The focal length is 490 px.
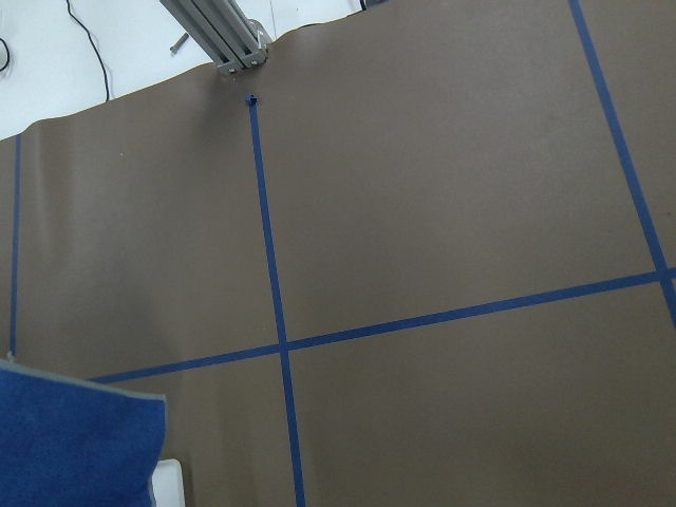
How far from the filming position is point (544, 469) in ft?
1.502

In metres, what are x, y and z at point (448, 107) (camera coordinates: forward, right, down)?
(0.566, 0.126, -0.168)

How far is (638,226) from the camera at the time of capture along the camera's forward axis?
480mm

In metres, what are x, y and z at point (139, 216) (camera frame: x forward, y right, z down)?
(0.663, -0.271, -0.049)

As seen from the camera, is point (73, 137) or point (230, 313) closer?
point (230, 313)

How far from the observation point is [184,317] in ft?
1.995

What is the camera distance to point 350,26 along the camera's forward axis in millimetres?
629

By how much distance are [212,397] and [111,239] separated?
10.52 inches

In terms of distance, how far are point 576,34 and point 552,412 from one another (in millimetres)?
406

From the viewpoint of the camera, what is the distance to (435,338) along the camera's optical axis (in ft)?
1.684

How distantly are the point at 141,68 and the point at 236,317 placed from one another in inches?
21.43

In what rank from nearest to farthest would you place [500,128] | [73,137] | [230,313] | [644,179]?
[644,179] < [500,128] < [230,313] < [73,137]

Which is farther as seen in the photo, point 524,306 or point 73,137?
point 73,137

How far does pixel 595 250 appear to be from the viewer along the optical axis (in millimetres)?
487

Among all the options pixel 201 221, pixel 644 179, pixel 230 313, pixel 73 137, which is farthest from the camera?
pixel 73 137

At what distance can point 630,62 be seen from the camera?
0.517m

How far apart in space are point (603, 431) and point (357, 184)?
0.356m

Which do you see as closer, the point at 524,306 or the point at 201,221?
the point at 524,306

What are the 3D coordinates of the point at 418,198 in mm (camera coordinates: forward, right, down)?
(553, 90, -61)

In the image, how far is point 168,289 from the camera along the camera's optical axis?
2.046ft

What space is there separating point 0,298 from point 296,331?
0.464m

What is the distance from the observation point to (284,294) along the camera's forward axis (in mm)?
575

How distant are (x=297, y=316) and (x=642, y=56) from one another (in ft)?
1.531
